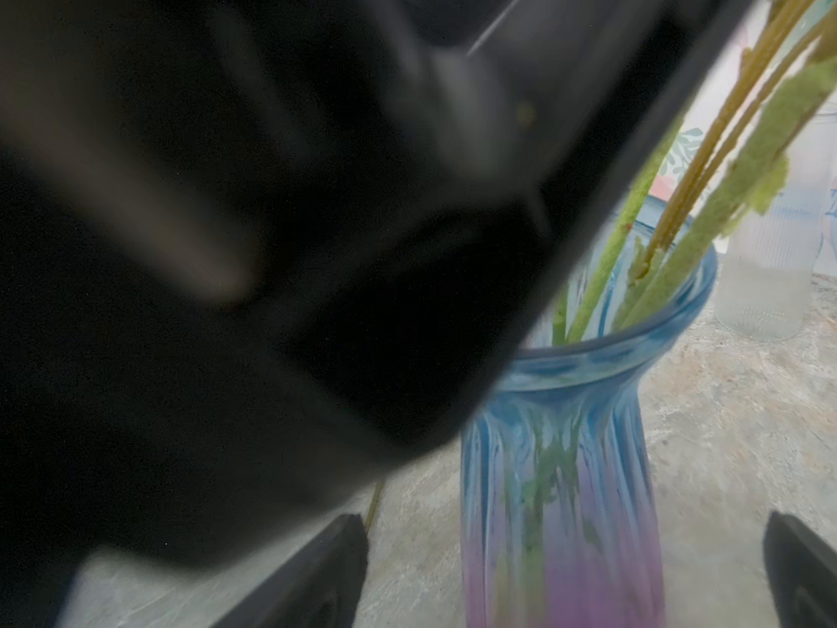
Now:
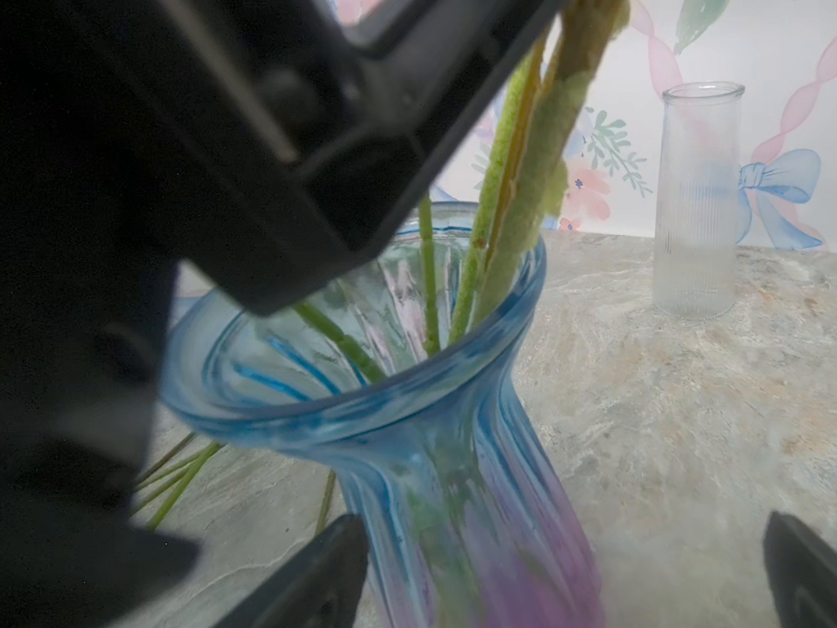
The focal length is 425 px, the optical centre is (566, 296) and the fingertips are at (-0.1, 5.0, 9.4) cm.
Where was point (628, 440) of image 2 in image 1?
[687, 451]
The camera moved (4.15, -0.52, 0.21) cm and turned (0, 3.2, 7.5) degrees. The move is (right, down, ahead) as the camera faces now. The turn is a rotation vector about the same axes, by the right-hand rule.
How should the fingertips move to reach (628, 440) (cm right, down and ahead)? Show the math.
Same point in image 1: (687, 451)
Lens distortion: small
Without the rotation = (687, 451) rotated by (0, -3.2, -7.5) degrees = (681, 433)
Disparity in x = 681 - 628 = 53 px
Pixels from centre = 681 - 566 = 115 px
Depth = (focal length * move right - pixels from centre * move ahead) / disparity = (425 * 4.15 - 115 * 0.21) / 53 = (1763.75 - 24.15) / 53 = 1739.6 / 53 = 32.8 cm
Right of the camera ~ 4.8 cm
Down from the camera ~ 10.5 cm
From the fingertips = (right, down, depth) - fingertips = (4.8, 10.5, 32.8) - (-0.1, 5.0, 9.4) = (4.9, 5.5, 23.4) cm
Between the fingers? no
